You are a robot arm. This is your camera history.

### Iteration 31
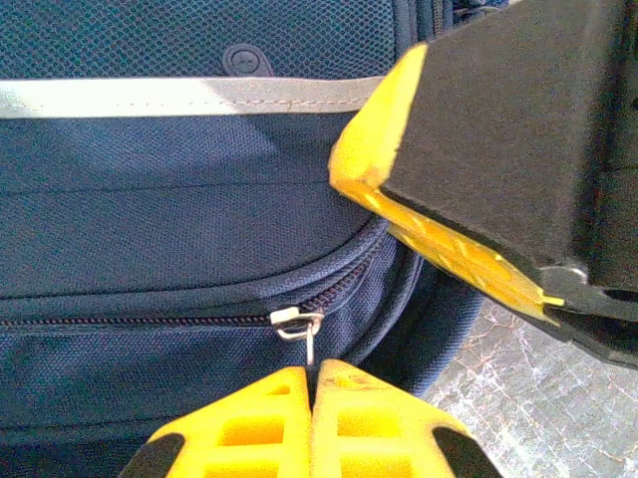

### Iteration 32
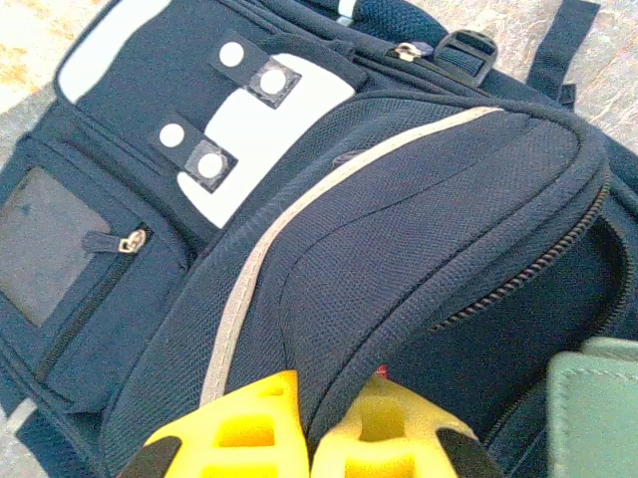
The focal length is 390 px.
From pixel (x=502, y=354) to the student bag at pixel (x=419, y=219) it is 12.3 cm.
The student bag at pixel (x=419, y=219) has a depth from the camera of 8.2 cm.
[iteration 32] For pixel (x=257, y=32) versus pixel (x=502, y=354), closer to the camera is pixel (x=502, y=354).
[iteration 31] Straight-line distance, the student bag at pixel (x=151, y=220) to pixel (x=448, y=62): 8.4 cm.
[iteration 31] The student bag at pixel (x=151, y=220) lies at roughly 10.9 cm from the camera.
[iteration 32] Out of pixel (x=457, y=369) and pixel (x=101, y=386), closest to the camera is pixel (x=457, y=369).
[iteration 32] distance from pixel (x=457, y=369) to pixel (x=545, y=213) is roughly 11.7 cm
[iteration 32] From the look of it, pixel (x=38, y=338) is 23.3 cm from the camera.
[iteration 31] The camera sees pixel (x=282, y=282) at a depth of 10.9 cm.
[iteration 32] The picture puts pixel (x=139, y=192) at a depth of 23.9 cm.
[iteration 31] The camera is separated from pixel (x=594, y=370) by 19.9 cm.
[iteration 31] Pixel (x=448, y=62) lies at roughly 7.8 cm from the camera.
